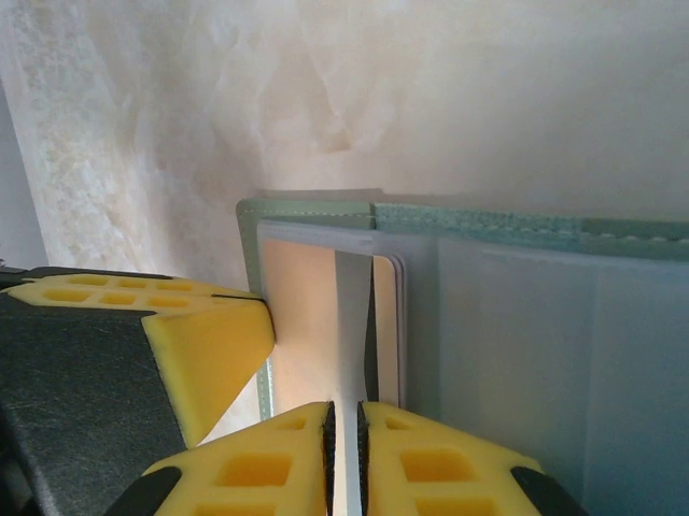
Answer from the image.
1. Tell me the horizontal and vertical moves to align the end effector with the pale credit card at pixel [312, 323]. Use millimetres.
9 millimetres to the left, then 9 millimetres up
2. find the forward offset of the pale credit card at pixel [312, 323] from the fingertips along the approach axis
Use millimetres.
26 millimetres
